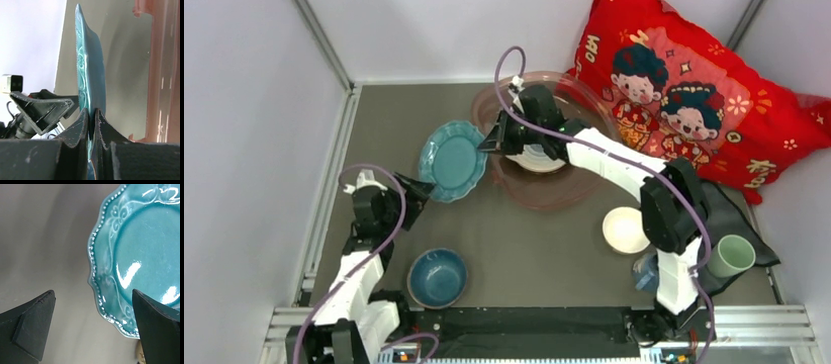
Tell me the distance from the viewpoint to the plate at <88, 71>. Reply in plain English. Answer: The camera sees the plate at <88, 71> at a depth of 4.8 in.
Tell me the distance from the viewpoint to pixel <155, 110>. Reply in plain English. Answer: The camera sees pixel <155, 110> at a depth of 6.6 in.
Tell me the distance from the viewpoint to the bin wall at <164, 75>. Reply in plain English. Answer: The camera sees the bin wall at <164, 75> at a depth of 6.4 in.
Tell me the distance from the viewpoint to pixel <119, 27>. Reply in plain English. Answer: The camera sees pixel <119, 27> at a depth of 12.5 in.
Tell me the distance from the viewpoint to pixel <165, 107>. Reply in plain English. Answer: The camera sees pixel <165, 107> at a depth of 6.6 in.
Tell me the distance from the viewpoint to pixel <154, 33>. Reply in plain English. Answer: The camera sees pixel <154, 33> at a depth of 6.0 in.
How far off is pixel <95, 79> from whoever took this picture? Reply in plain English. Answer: The picture puts pixel <95, 79> at a depth of 5.2 in.
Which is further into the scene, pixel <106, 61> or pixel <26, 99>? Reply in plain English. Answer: Of pixel <106, 61> and pixel <26, 99>, the more remote from the camera is pixel <106, 61>.
